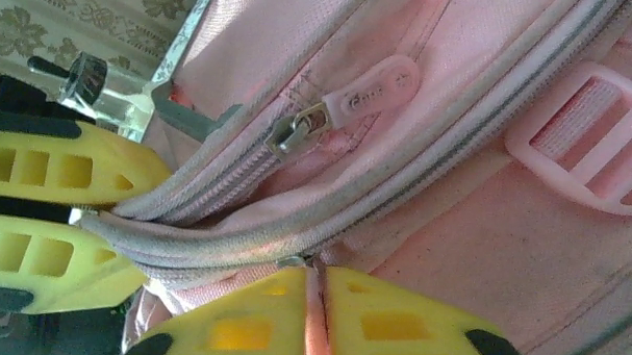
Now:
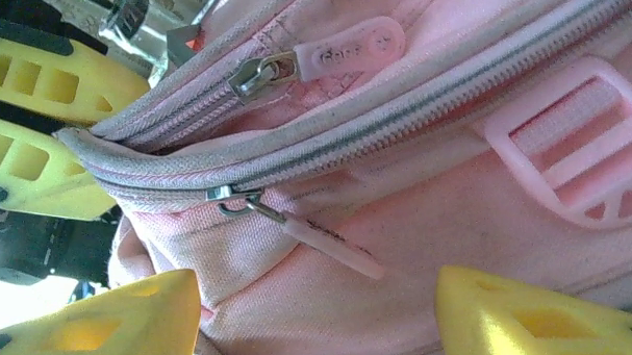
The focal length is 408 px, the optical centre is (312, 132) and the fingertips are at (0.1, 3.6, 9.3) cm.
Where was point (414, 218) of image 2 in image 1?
[456, 237]
